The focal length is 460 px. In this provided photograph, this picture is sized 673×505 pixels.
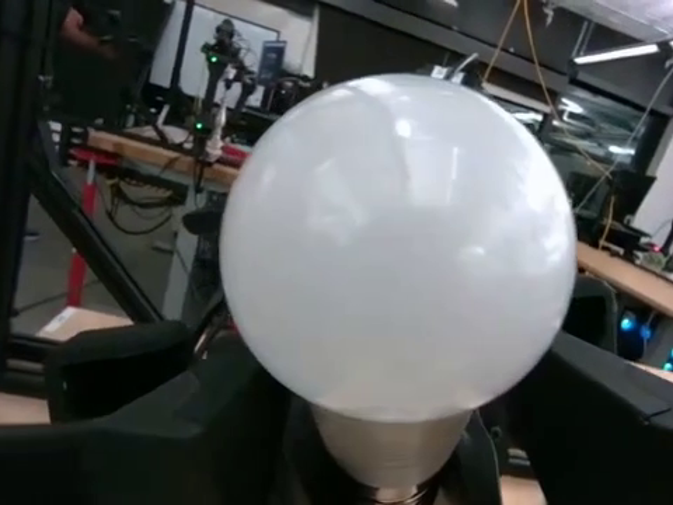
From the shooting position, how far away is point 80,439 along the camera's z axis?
3.6 cm

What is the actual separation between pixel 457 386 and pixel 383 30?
476.8cm

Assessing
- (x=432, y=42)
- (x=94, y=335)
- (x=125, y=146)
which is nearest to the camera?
(x=94, y=335)

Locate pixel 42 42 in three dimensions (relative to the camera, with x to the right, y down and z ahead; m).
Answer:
(-0.239, -0.171, 0.382)

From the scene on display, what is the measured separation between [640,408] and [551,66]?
5.13 m

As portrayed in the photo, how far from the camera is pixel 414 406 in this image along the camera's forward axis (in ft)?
0.21

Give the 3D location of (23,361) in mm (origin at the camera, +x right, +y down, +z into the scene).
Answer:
(-316, 110, 477)

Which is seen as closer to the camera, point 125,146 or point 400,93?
point 400,93

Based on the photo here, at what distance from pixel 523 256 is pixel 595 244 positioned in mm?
4132

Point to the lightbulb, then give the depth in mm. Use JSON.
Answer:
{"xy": [398, 246], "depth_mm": 58}

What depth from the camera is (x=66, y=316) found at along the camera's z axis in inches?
23.35

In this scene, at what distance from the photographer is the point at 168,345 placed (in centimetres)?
15.5

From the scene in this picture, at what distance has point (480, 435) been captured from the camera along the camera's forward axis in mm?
100

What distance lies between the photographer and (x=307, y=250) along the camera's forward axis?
60 mm

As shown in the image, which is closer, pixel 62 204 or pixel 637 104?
pixel 62 204

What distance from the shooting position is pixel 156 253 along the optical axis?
2.34 meters

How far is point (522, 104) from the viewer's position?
14.612ft

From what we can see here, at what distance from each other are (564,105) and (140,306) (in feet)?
16.25
